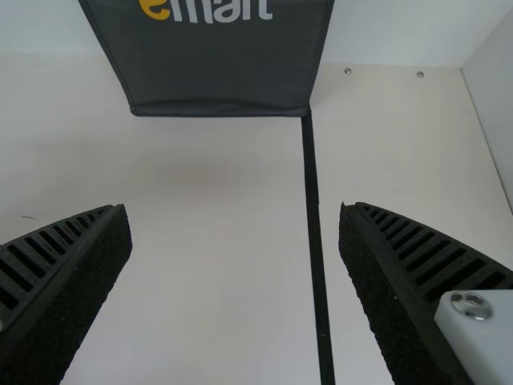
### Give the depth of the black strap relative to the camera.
41.7 cm

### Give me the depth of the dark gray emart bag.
41.4 cm

